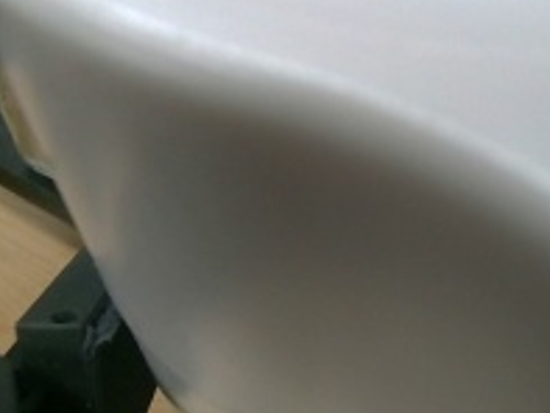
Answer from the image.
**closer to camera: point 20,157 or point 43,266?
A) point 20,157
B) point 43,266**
A

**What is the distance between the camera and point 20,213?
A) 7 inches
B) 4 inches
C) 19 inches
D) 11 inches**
C

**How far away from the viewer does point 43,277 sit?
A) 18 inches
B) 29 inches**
A

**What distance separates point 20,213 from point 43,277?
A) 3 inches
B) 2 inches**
A

